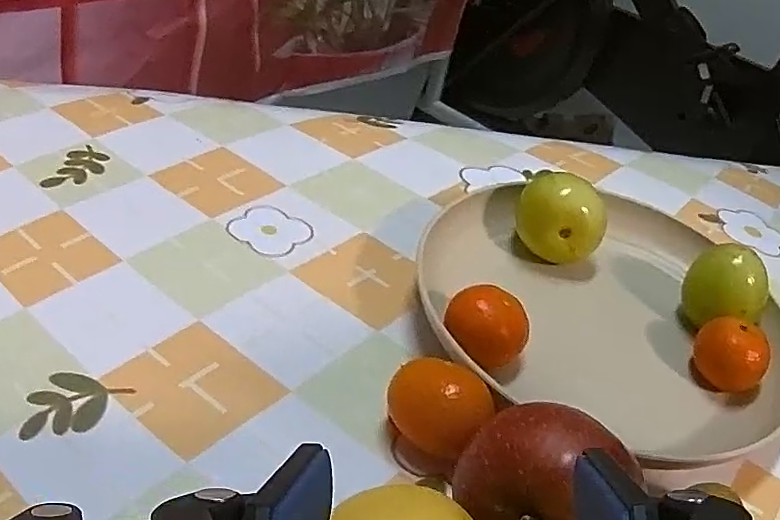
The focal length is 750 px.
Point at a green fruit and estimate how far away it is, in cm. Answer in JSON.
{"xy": [561, 217], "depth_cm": 37.5}
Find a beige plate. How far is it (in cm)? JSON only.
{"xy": [611, 343], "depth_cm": 35.7}
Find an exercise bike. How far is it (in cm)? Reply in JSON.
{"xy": [544, 32], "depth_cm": 137.4}
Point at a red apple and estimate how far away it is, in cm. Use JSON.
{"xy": [516, 469], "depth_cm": 22.5}
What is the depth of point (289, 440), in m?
0.275
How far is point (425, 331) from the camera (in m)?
0.342
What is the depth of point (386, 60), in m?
1.257
